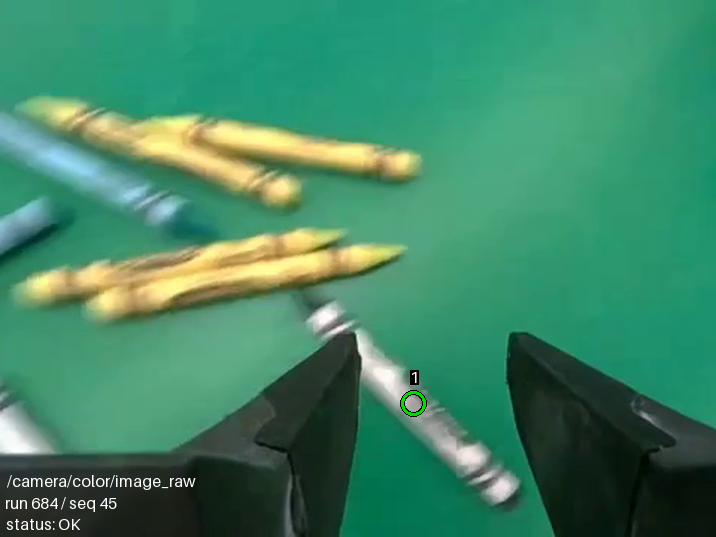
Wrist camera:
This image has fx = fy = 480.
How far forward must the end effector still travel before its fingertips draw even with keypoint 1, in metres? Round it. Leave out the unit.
0.03
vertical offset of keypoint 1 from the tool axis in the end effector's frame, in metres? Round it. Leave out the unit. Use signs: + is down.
0.04
